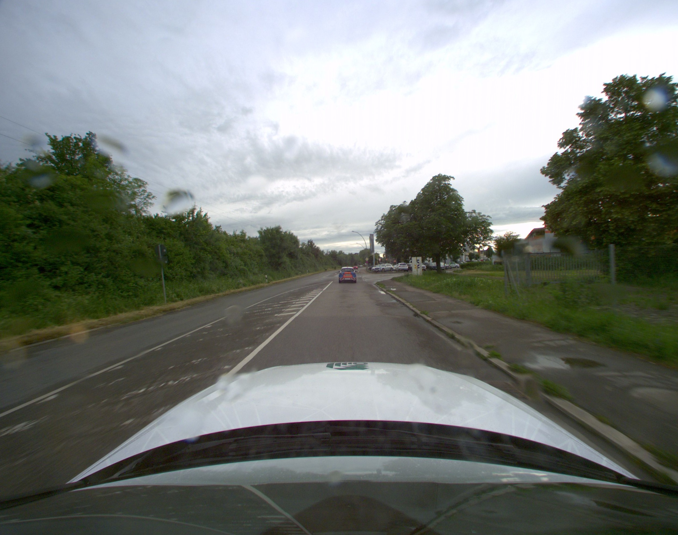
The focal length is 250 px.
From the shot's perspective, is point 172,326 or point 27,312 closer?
point 172,326

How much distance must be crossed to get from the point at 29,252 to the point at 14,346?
644cm

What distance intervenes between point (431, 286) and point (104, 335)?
564 inches

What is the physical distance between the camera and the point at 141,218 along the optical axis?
67.5 ft

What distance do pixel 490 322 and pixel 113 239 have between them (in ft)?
60.2

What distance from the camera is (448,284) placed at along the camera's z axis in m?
13.8

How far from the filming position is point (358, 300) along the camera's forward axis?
447 inches

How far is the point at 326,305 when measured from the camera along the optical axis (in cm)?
1023

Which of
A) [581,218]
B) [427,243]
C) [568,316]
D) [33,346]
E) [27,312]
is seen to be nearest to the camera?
[568,316]

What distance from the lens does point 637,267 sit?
46.7 ft

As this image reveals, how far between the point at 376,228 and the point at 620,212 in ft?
64.8

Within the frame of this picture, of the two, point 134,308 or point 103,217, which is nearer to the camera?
point 134,308

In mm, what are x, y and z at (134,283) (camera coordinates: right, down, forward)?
(-11354, 958, 13782)

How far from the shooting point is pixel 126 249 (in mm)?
15119

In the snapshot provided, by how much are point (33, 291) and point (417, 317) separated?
45.3ft

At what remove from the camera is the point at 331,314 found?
8.08m

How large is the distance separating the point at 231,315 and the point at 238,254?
25.4m

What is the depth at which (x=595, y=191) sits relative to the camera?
14.5 metres

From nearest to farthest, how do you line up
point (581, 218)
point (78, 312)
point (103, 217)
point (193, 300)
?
point (78, 312), point (193, 300), point (581, 218), point (103, 217)

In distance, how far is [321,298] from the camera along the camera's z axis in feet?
39.8

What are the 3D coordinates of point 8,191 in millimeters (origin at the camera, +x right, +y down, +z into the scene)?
(-15597, -3430, 11807)

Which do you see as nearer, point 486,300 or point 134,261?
point 486,300

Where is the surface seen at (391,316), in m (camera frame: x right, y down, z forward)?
(1.44, 1.49, 7.55)
